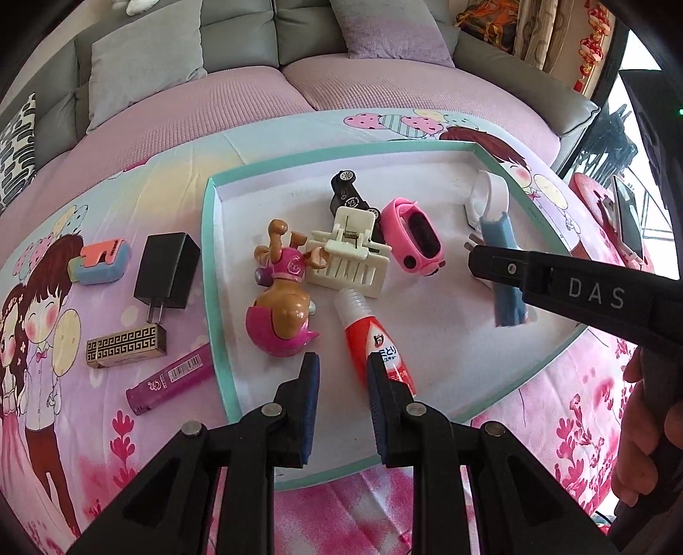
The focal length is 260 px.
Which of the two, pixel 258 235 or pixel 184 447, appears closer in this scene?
pixel 184 447

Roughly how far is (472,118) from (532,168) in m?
0.159

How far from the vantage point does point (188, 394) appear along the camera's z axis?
14.2 cm

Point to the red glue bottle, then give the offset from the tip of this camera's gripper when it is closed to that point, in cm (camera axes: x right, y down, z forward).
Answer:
[374, 337], offset (1.8, -1.1, 0.9)

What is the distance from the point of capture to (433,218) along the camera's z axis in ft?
0.698

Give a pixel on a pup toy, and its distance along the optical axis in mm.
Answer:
(282,307), 125 mm

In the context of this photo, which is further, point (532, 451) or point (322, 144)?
point (322, 144)

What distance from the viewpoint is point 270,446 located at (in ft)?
0.220

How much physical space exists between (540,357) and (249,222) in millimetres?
262

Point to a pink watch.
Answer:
(416, 239)

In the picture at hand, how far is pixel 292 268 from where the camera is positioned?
0.142m

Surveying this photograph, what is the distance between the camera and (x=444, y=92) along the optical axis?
1.375 feet

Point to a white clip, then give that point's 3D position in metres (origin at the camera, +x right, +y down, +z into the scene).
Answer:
(350, 256), at (0.005, -0.019, 0.135)

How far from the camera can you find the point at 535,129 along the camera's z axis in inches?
19.15

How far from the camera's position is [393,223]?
0.160 metres

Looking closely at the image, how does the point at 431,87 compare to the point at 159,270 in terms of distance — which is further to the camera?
the point at 431,87

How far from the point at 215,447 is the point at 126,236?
24.2 centimetres

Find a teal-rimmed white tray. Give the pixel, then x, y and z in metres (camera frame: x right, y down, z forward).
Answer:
(212, 239), at (-0.093, -0.040, 0.173)

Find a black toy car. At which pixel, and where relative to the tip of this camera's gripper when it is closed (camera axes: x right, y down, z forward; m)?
[348,196], offset (0.006, -0.104, 0.047)

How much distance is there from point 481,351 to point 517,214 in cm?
16.6

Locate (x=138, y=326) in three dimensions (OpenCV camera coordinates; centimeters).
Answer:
(-15.7, 2.6, 16.0)

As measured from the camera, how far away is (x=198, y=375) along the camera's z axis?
142 mm

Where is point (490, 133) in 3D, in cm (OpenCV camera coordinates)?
(24.3, -26.1, 31.6)
